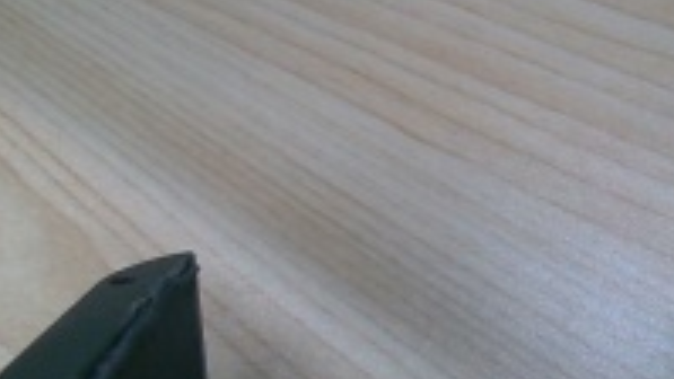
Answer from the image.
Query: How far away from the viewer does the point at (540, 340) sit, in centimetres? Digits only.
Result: 12.2
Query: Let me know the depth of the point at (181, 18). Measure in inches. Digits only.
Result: 6.8
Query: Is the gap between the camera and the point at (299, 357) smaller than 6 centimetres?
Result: no
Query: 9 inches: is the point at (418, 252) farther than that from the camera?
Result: no
